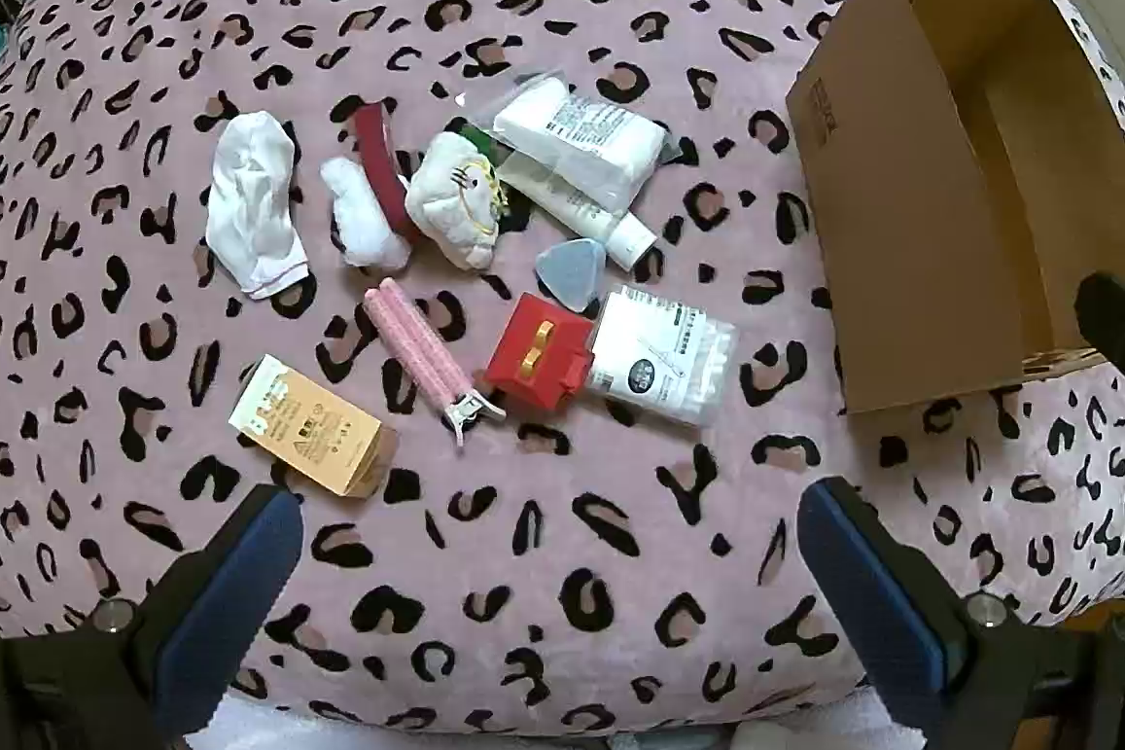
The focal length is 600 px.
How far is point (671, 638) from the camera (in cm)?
29.8
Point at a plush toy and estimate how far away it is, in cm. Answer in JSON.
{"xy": [460, 200], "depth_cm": 33.6}
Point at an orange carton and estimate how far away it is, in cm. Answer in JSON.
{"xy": [315, 429], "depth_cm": 29.7}
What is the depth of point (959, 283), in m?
0.231
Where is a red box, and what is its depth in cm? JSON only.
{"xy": [538, 351], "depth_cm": 31.8}
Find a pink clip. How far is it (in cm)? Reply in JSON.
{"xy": [422, 357], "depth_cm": 33.8}
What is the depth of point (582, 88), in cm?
40.1
